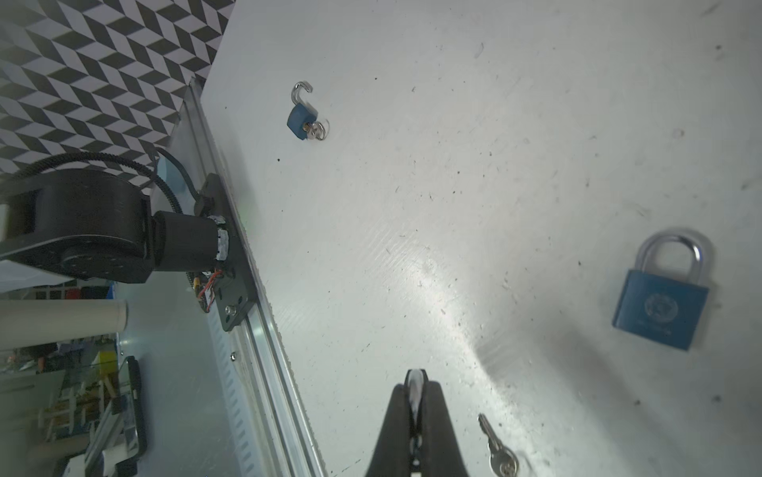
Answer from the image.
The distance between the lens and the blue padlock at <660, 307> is 104 millimeters.
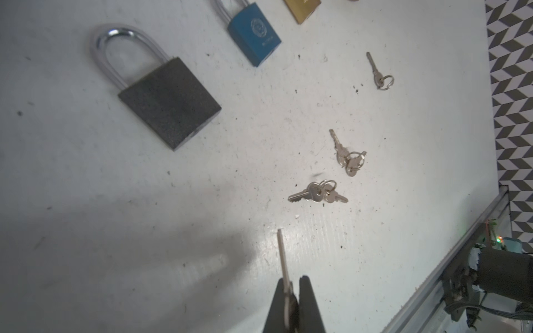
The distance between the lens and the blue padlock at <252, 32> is 112 millimeters.
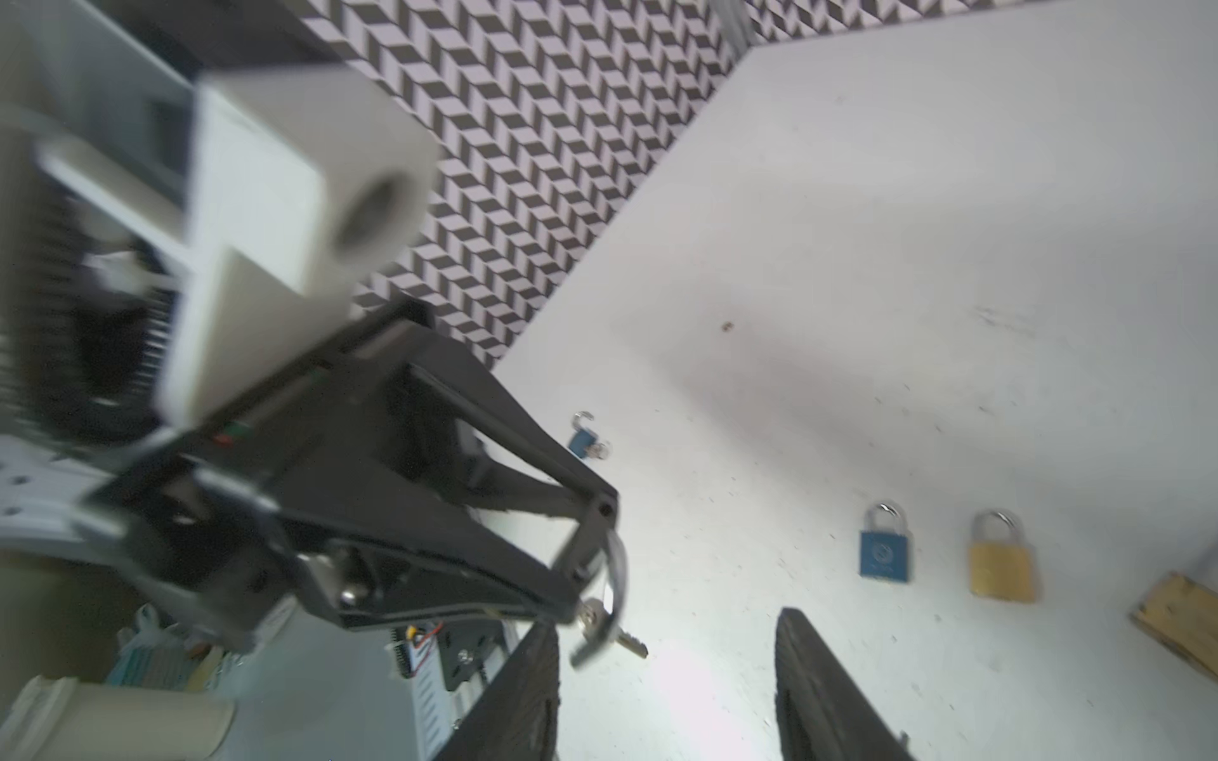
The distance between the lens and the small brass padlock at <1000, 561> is 210 millimeters.
